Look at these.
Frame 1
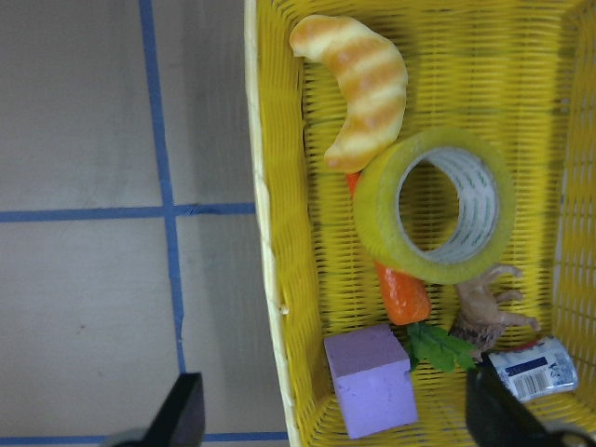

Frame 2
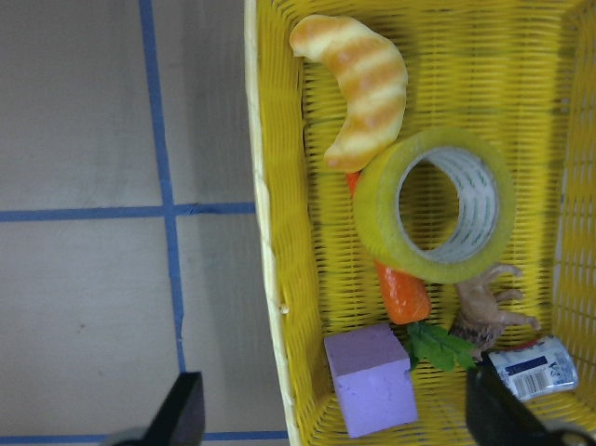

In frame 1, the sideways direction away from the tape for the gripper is left.
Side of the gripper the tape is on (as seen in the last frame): right
